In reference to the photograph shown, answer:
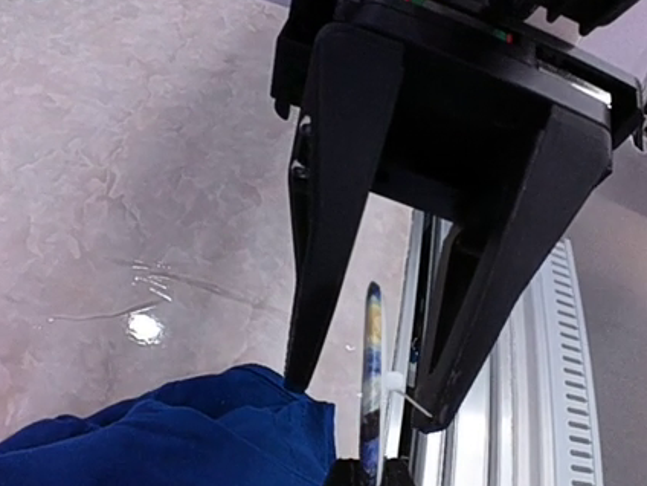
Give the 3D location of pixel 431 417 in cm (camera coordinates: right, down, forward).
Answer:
(2.3, 3.9, 11.3)

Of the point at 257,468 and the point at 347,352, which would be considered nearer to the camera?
the point at 257,468

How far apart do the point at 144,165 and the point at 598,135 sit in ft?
1.05

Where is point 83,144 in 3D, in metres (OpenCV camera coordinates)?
(-0.179, -0.070, 0.365)

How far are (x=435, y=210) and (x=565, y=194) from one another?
5.1 centimetres

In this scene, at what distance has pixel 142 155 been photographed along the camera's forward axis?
0.38 m

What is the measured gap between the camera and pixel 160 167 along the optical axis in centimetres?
37.3

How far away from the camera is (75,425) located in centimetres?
20.6

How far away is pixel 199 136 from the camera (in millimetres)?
404

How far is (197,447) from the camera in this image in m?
0.18

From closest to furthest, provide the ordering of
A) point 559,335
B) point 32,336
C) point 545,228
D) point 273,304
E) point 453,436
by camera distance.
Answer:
point 545,228 → point 32,336 → point 453,436 → point 273,304 → point 559,335

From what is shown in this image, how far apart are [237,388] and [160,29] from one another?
0.39 meters

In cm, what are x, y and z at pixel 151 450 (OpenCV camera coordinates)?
(-6.0, 7.2, 17.1)

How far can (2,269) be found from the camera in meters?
0.28

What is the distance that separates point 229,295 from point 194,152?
13.0 centimetres

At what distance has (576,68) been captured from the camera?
0.446 feet

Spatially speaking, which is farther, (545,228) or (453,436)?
(453,436)

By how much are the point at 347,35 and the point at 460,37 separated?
0.098 feet

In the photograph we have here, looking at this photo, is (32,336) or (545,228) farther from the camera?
(32,336)

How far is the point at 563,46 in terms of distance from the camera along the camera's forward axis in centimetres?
13.8

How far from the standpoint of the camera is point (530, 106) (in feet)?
0.40

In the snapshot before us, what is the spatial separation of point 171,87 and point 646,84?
2.042 feet

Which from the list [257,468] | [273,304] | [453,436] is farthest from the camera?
[273,304]
